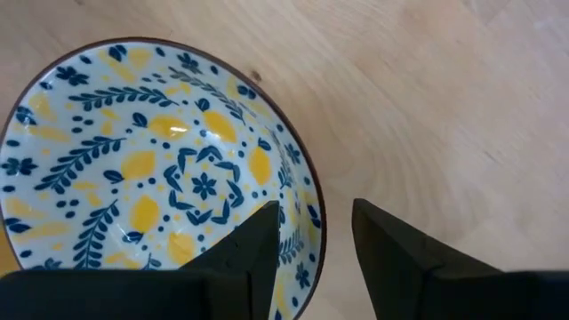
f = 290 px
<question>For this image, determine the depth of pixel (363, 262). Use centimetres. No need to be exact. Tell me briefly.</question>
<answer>The camera is separated from pixel (363, 262) by 9 cm.</answer>
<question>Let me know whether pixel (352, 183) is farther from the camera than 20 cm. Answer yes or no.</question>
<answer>No</answer>
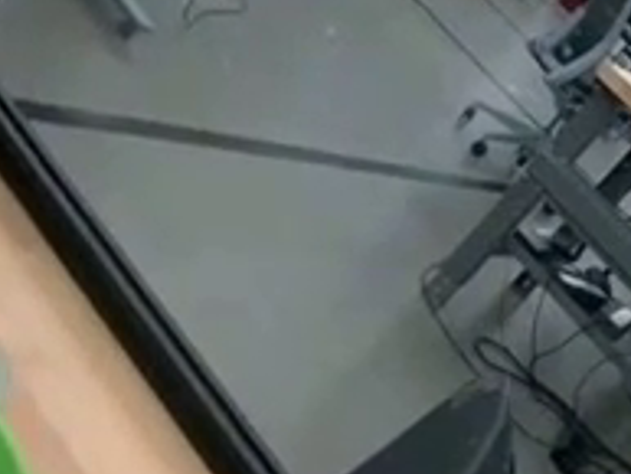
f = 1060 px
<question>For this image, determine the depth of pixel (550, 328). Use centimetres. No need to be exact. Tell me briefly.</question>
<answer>The camera is separated from pixel (550, 328) by 303 cm.</answer>
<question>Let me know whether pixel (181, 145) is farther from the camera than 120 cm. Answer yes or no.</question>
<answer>Yes</answer>
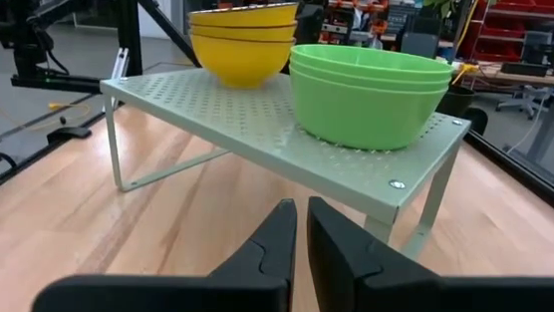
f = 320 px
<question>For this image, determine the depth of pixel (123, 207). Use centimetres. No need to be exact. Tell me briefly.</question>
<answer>The camera is separated from pixel (123, 207) by 36 cm.</answer>
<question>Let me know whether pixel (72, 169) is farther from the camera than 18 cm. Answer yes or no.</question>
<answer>Yes</answer>
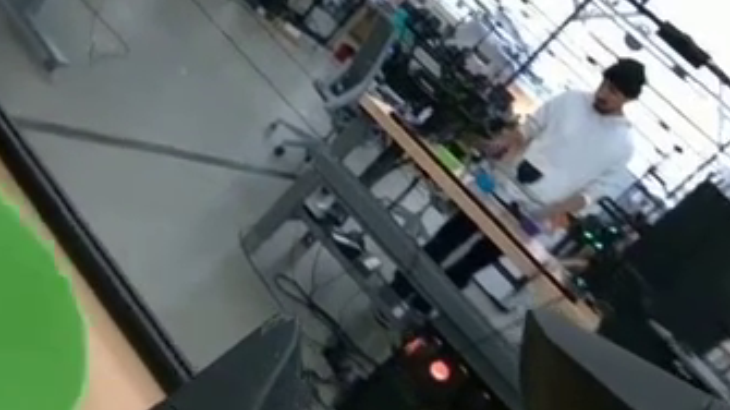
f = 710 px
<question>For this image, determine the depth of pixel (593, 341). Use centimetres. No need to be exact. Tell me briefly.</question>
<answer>The camera is separated from pixel (593, 341) by 9 cm.</answer>
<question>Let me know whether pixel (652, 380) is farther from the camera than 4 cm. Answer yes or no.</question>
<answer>Yes</answer>
